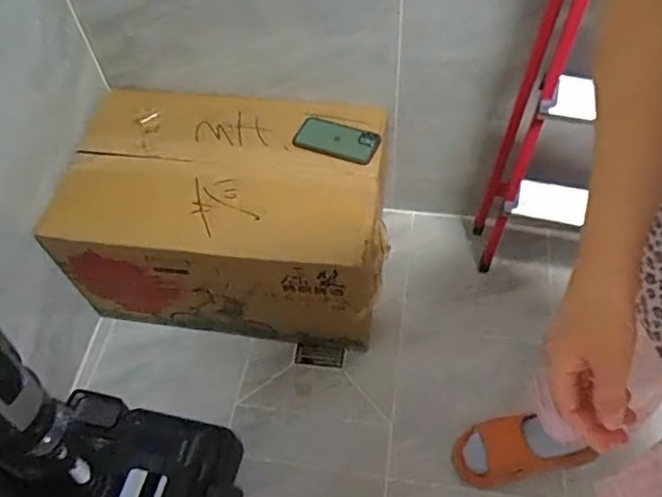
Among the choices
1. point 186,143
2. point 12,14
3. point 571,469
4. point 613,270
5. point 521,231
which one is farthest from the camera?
point 521,231

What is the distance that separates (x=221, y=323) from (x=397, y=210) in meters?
0.469

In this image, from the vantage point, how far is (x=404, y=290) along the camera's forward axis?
1.172 metres

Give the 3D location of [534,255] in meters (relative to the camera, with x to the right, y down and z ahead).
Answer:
(0.431, 0.015, 1.203)

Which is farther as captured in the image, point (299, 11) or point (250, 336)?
point (250, 336)

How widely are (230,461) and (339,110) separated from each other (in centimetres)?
66.8

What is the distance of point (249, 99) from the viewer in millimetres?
1123

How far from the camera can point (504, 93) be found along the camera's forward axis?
1049mm

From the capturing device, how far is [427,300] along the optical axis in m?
1.164

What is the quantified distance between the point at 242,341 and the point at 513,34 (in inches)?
29.61

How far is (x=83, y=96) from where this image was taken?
1068mm

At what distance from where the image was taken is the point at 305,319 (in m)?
1.039

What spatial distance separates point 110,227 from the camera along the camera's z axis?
91.8cm

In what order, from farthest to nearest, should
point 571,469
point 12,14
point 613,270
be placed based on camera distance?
point 571,469 > point 12,14 > point 613,270

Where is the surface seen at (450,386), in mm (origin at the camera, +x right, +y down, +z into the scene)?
(226, 263, 1082)

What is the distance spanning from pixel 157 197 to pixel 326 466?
553 mm

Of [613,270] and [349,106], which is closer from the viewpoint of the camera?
[613,270]

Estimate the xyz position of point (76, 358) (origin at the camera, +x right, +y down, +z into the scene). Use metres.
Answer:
(-0.471, 0.204, 1.052)

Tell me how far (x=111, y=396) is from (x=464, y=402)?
647 millimetres

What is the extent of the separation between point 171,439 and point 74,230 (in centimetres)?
38.0

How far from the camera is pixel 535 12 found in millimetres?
914

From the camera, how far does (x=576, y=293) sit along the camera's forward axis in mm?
395
